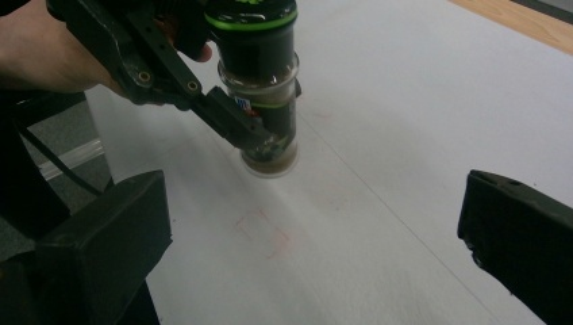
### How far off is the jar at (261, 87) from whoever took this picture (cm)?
14.2 centimeters

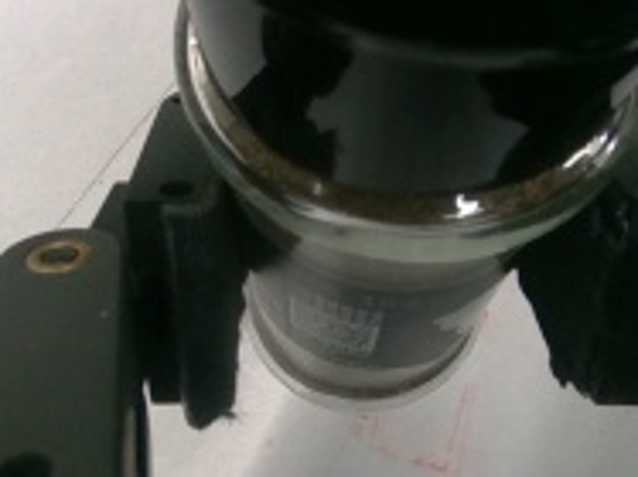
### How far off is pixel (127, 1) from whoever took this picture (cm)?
22.3 centimeters

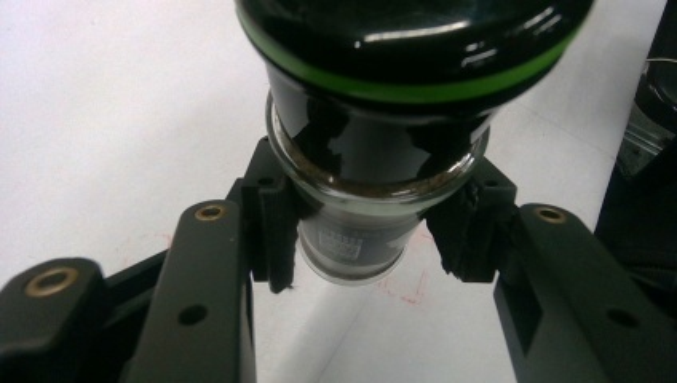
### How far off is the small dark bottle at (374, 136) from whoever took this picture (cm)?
5.8 centimeters

